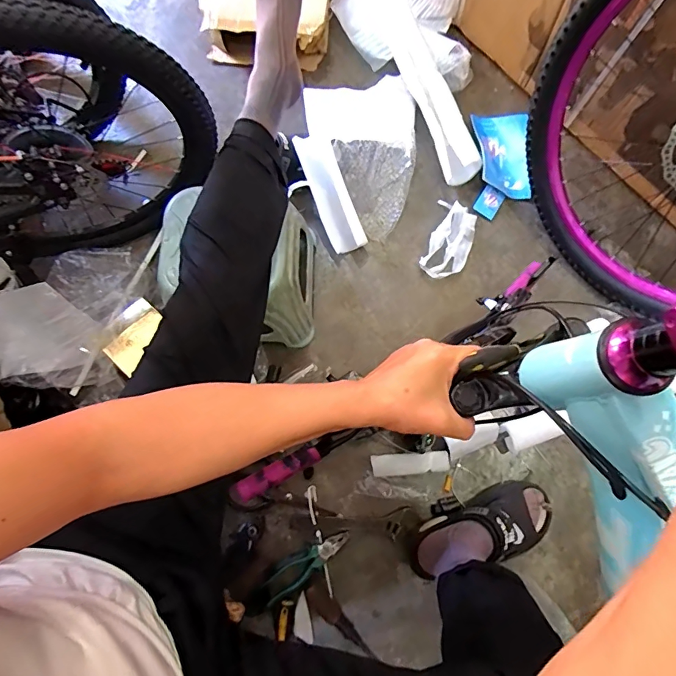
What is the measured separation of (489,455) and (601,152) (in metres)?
0.710

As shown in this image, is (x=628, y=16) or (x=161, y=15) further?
(x=161, y=15)

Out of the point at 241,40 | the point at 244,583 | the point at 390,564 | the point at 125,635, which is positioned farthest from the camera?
the point at 241,40

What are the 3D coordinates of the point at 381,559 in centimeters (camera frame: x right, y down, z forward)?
(8.2, 41.6, 81.8)

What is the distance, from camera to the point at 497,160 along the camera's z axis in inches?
40.13

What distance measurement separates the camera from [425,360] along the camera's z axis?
0.416 metres

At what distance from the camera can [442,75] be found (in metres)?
1.019

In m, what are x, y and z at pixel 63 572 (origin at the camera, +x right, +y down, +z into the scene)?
(-0.260, 0.222, 0.412)

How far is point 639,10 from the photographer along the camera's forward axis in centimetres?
73.9

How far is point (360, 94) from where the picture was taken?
0.999 meters

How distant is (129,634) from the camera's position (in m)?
0.366

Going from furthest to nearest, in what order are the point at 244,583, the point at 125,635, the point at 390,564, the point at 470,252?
the point at 470,252, the point at 390,564, the point at 244,583, the point at 125,635

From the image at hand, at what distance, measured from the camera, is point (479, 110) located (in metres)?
1.048

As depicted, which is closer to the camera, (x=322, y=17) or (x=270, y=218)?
(x=270, y=218)

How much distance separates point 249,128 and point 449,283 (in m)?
0.515

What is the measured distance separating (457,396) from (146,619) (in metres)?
0.351

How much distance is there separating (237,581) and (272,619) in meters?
0.149

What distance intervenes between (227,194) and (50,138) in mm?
313

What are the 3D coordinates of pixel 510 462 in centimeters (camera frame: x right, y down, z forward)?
(34.2, 24.7, 86.6)

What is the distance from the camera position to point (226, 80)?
1076 millimetres

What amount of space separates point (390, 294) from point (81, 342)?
24.89 inches

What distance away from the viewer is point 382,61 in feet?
3.462

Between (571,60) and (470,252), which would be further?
(470,252)
